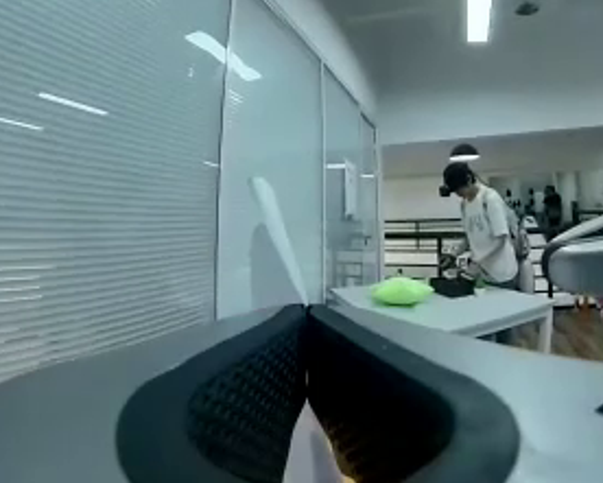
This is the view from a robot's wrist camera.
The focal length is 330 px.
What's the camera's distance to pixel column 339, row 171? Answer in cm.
209.8cm

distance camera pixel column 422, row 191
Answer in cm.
403.0cm

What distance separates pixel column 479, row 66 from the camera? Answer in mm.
2670mm

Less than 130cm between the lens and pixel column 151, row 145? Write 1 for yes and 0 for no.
1

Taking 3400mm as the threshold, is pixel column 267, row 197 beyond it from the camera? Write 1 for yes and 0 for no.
0

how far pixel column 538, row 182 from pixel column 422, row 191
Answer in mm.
1633mm

